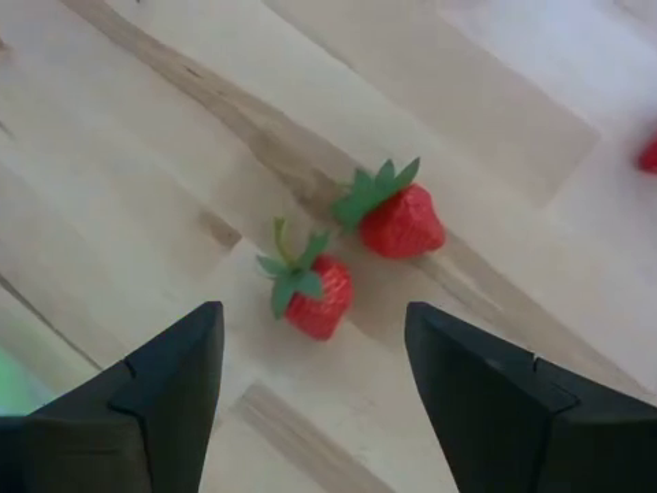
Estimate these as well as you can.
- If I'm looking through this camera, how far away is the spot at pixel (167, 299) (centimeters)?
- 19 centimeters
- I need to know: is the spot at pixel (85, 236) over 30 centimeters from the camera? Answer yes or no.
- no
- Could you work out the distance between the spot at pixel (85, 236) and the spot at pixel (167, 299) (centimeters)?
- 5 centimeters
